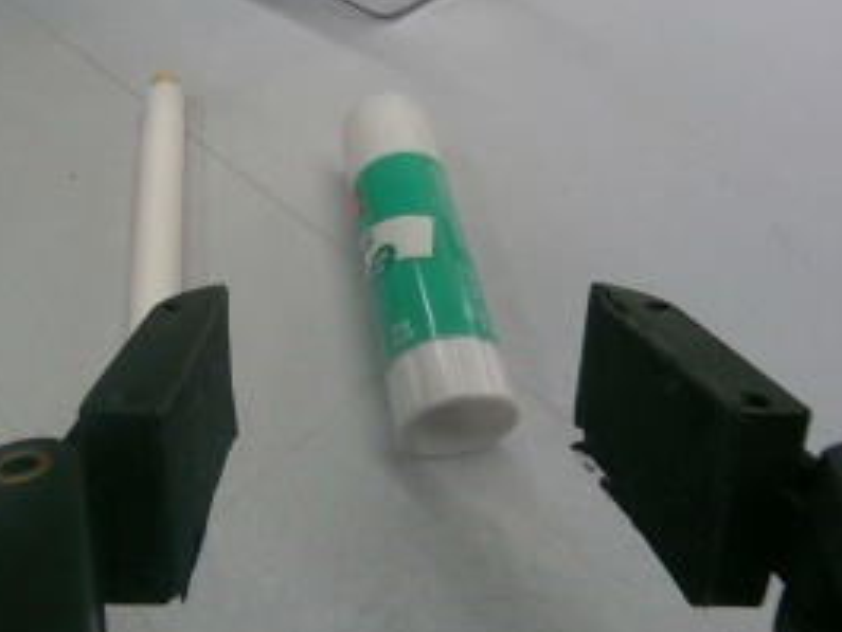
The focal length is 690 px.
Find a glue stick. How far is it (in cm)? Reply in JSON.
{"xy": [452, 395], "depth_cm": 13.1}
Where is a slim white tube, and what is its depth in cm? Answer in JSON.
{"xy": [157, 239], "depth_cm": 18.0}
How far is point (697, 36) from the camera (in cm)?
24.2
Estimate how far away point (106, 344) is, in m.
0.172
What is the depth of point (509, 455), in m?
0.149
